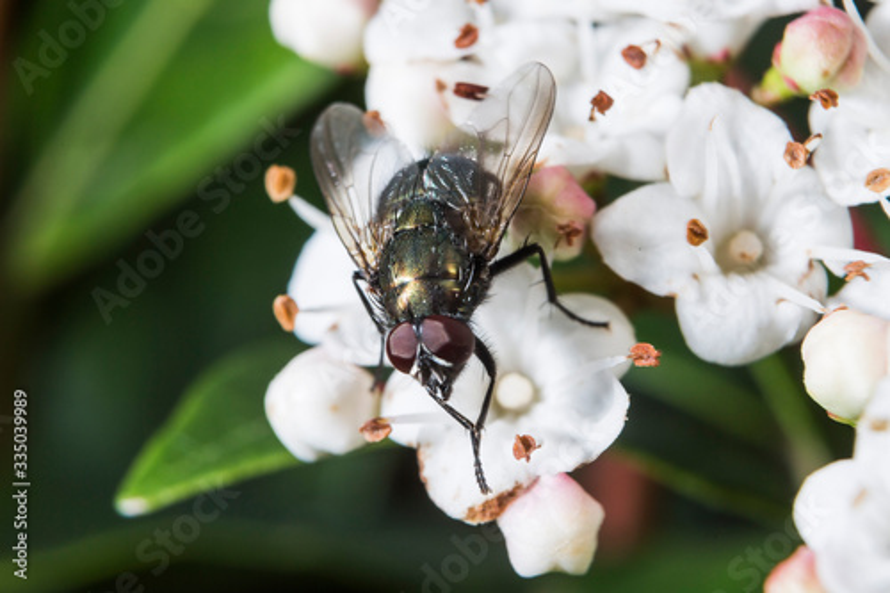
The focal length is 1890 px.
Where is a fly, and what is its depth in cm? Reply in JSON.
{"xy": [436, 228], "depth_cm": 5.1}
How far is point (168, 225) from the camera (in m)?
0.067
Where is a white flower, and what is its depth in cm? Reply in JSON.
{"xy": [728, 230], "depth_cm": 5.3}
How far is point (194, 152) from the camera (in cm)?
6.3
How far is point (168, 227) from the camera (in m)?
0.067
